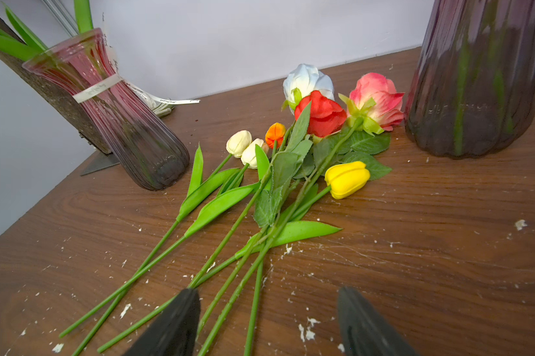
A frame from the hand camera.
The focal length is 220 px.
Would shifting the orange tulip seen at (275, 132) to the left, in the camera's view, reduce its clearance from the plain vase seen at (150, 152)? yes
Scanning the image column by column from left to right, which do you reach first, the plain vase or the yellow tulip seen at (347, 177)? the plain vase
